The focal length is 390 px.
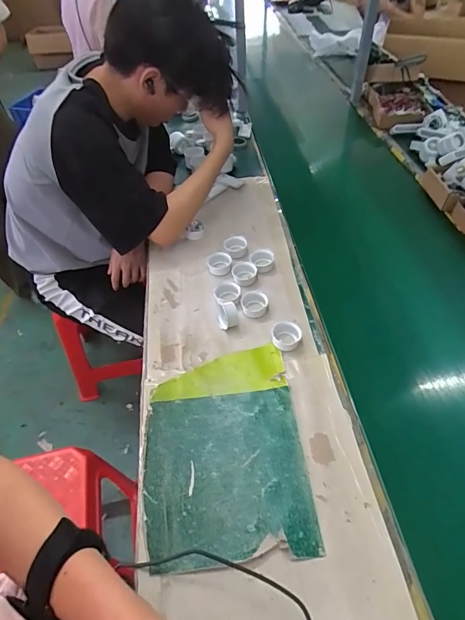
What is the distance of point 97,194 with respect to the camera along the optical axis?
2.800ft

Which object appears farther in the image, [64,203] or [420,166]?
[420,166]

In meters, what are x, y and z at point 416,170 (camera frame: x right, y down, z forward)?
(0.528, -0.402, 1.131)

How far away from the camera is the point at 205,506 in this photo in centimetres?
56.2

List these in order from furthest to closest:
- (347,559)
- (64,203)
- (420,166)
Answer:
(420,166) → (64,203) → (347,559)

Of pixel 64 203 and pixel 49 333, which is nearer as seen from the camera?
pixel 64 203

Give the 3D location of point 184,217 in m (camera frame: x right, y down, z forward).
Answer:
(-0.113, -0.215, 0.911)

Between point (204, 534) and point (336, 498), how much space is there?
19.0 centimetres

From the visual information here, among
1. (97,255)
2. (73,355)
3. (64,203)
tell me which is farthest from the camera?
(73,355)

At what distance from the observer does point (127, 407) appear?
143.8 cm

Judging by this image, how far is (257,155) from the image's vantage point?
1210 millimetres

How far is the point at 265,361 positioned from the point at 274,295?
16.7 centimetres

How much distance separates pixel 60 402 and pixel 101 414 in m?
0.165

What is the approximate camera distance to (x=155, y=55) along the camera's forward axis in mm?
761

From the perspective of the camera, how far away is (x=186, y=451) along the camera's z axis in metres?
0.613

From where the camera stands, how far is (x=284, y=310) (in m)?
0.801

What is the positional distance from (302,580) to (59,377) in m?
1.262

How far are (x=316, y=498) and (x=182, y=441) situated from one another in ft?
0.706

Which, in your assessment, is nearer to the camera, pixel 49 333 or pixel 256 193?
pixel 256 193

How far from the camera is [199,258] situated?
0.923 m

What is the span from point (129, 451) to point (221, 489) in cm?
87.3

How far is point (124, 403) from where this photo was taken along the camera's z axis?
4.741ft

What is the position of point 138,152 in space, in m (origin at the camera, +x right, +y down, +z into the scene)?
(-0.238, -0.400, 0.988)
